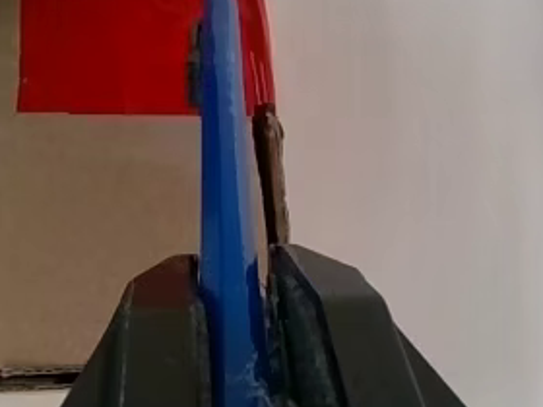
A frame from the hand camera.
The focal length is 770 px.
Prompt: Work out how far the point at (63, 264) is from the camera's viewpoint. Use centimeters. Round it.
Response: roughly 14 cm

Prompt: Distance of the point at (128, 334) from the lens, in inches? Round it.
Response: roughly 3 in

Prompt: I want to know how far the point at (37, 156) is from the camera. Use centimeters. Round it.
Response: roughly 14 cm

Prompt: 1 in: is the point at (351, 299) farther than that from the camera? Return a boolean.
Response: true

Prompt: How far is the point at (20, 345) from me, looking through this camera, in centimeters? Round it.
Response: roughly 13 cm

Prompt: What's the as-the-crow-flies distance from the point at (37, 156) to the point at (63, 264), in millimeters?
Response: roughly 22 mm

